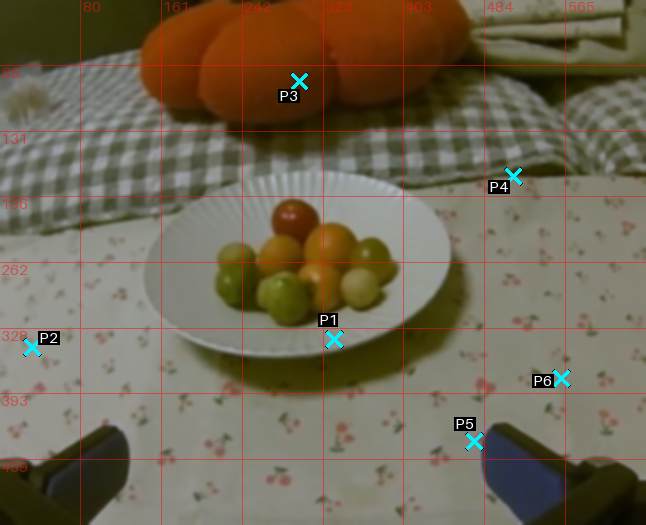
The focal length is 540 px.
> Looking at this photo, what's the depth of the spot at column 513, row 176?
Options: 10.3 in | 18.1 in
18.1 in
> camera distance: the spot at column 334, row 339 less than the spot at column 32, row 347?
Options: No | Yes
Yes
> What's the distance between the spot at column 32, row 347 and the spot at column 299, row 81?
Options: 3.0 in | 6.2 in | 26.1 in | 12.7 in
12.7 in
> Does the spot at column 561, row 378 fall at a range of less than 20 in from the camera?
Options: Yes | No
Yes
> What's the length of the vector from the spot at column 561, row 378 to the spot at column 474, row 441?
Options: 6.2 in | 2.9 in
2.9 in
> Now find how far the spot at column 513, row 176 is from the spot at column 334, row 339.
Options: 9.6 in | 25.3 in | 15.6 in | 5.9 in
9.6 in
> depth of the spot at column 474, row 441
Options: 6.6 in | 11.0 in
11.0 in
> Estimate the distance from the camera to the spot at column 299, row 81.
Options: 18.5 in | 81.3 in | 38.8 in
18.5 in
